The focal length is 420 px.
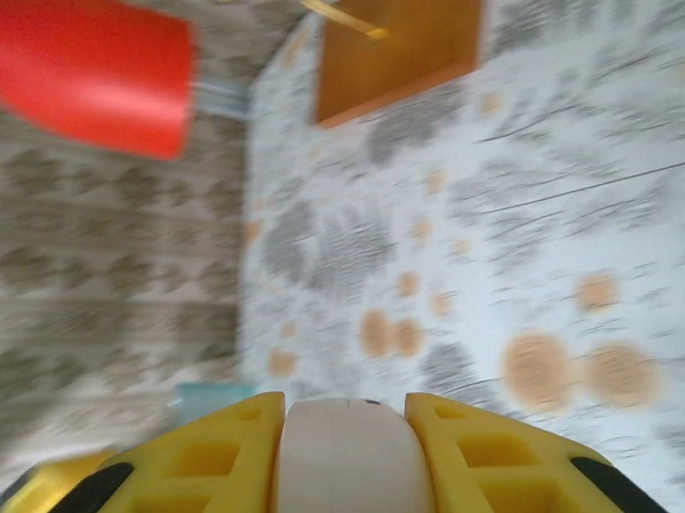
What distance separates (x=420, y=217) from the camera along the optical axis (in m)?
0.310

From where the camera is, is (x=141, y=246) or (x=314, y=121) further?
(x=141, y=246)

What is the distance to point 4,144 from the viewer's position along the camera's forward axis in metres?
0.578

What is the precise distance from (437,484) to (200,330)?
2.255 ft

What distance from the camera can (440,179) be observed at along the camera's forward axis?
11.62 inches

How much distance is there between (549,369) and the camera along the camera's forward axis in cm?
21.5

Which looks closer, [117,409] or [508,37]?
[508,37]

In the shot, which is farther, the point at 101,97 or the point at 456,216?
the point at 456,216

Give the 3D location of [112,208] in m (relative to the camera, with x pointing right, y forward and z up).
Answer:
(-0.361, 0.643, 0.073)

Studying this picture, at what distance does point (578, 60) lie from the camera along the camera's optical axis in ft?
0.702

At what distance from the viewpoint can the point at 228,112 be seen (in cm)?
74.9

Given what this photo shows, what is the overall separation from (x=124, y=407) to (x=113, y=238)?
0.258 meters

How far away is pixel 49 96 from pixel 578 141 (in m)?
0.265

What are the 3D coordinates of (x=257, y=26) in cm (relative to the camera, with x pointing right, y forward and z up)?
(-12.1, 56.7, 31.5)

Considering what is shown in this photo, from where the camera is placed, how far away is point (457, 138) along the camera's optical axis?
0.284 m

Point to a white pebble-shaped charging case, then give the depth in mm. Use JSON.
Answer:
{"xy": [346, 455], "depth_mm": 67}

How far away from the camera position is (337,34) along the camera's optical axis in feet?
1.334

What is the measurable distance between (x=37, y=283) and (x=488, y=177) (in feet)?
2.046
